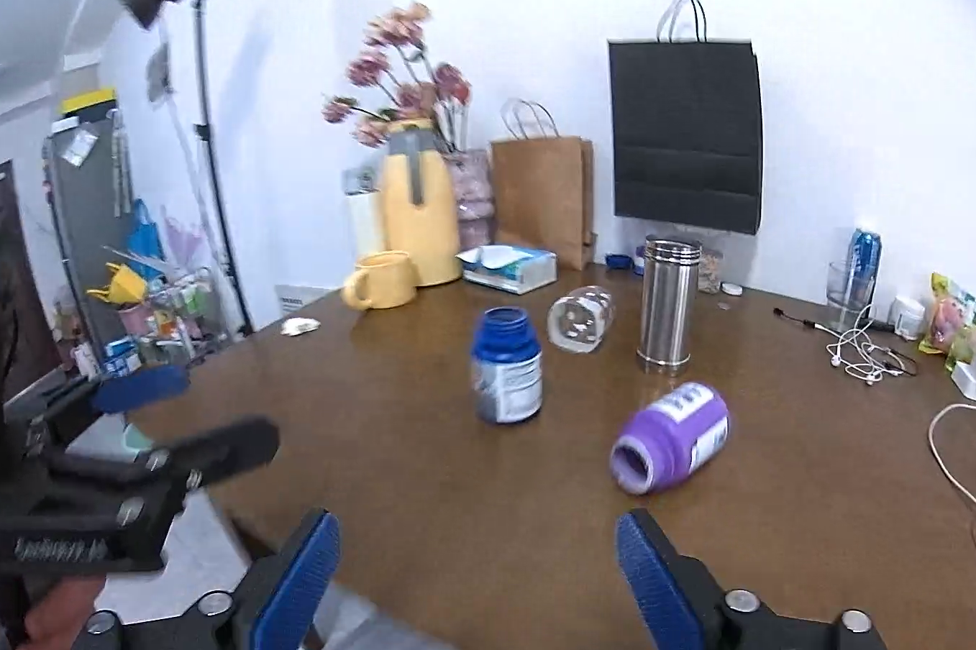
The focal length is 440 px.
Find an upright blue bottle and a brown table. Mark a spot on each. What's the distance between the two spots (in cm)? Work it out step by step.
Upright blue bottle: pixel (507, 369), depth ~ 37.4 cm
Brown table: pixel (457, 481), depth ~ 34.8 cm
Gap across the image ~ 9.9 cm
Depth gap = 37.4 - 34.8 = 2.6 cm
Total distance = sqrt(gap across the image**2 + depth gap**2) = sqrt(9.9**2 + 2.6**2) = 10.2 cm
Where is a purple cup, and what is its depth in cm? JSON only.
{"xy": [675, 436], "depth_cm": 28.8}
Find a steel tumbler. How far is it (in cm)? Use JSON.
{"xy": [667, 298], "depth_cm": 41.8}
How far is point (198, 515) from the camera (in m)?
1.304
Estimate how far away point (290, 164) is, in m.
1.145
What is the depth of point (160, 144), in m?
1.517
